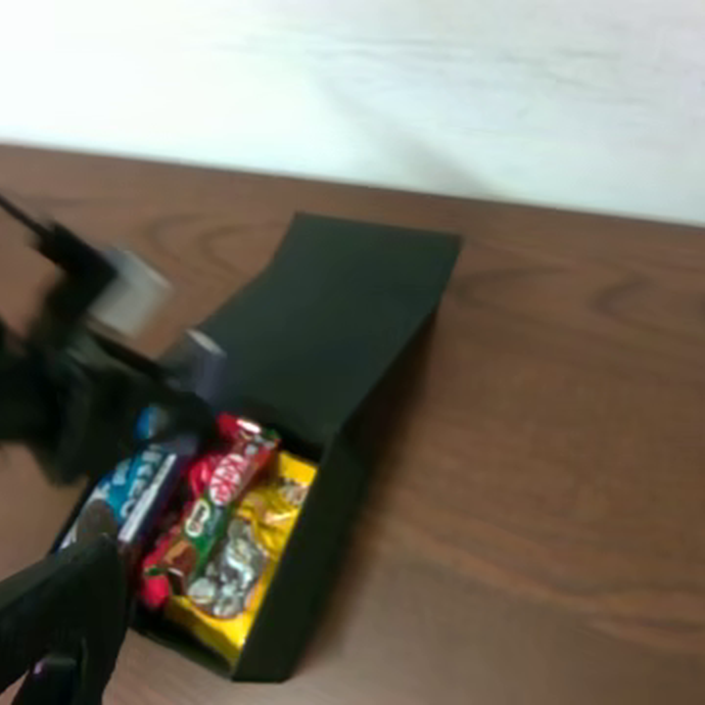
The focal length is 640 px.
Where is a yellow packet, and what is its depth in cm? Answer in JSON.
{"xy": [216, 610], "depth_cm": 46.6}
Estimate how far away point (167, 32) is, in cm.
63.4
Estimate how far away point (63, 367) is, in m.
0.346
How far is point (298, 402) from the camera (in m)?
0.495
